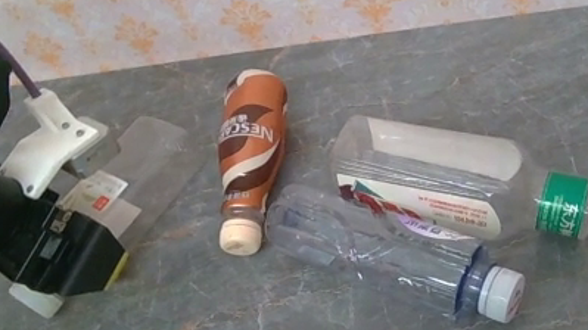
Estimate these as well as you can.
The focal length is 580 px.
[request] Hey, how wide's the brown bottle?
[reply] Approximately 54 millimeters.
